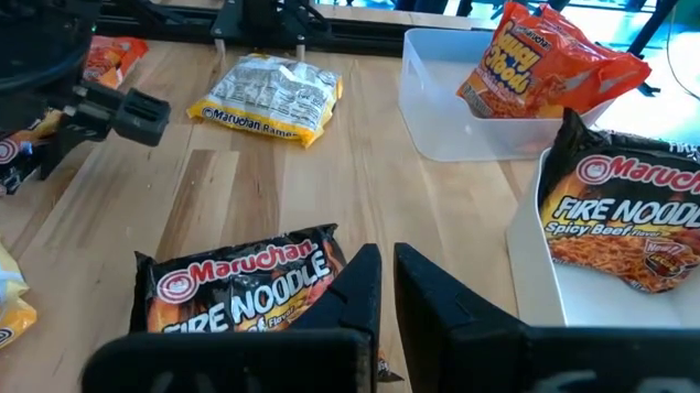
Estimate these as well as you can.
### How far off is point (546,261) from whoever took this picture?
23.1 centimeters

### Camera-to-point (3,56) range?
19.6 centimeters

### Please give distance of point (546,261) from point (333,242).
14.3 centimeters

### Depth of point (594,110) from the viewer?
33.8 centimeters

### Need to know how much deeper point (65,283) is than point (246,314).
3.3 centimeters

### In three-dimensional space, how far apart are point (246,314) and point (594,110)?
35.7 centimeters

